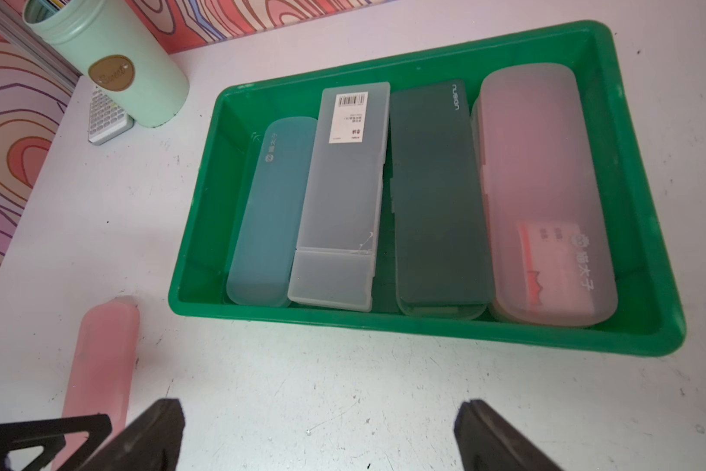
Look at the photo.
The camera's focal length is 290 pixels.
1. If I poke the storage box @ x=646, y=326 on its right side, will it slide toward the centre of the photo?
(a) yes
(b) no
a
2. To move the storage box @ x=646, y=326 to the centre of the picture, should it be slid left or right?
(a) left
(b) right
a
